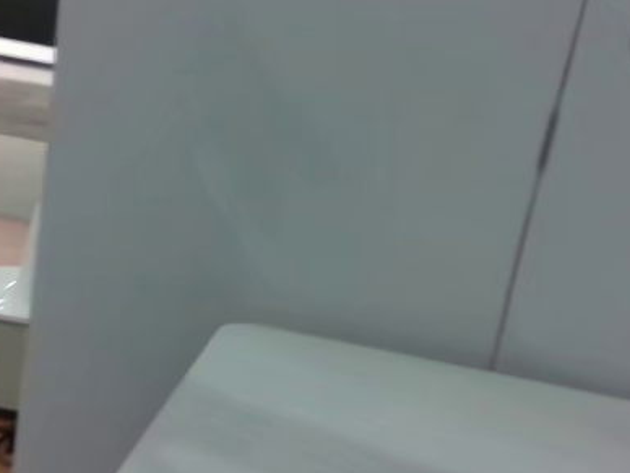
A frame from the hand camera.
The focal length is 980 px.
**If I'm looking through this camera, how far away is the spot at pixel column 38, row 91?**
537.1 cm

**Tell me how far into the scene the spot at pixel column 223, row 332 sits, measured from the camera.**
74.2 cm

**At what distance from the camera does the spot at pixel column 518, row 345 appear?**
76.4 cm

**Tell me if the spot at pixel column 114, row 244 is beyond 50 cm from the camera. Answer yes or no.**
yes

